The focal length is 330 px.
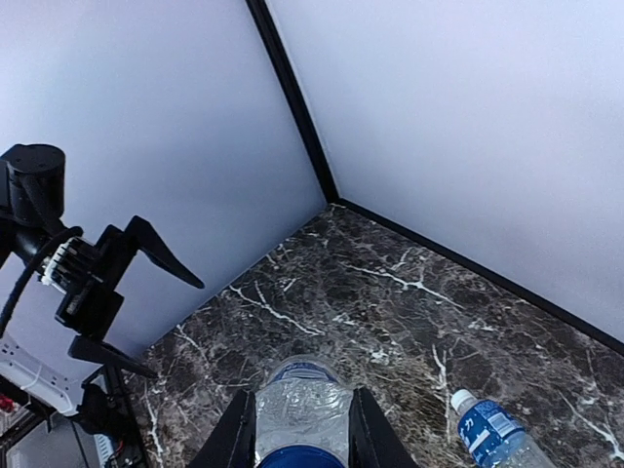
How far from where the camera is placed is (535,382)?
0.388m

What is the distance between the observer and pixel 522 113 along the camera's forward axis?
13.81 inches

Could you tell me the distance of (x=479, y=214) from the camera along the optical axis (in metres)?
0.529

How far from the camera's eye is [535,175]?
38.7cm

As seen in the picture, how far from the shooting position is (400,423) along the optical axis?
1.414 ft

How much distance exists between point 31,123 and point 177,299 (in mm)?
533

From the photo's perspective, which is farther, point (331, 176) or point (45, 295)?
point (331, 176)

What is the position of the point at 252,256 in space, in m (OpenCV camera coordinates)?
(-0.133, 0.058, 0.867)

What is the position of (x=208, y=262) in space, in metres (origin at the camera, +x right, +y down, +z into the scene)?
(-0.232, 0.069, 0.797)

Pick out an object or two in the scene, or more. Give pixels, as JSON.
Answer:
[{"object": "bottle", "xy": [297, 410]}]

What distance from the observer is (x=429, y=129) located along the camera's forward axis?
1.669 feet

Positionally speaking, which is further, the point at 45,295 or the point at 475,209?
the point at 45,295

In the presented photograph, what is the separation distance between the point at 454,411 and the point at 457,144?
1.352 feet

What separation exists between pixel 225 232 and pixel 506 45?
68.9cm

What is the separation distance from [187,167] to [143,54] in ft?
0.851

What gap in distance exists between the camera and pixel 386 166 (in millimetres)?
669

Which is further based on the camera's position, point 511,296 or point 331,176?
point 331,176

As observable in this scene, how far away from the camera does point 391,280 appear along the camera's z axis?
0.637 m
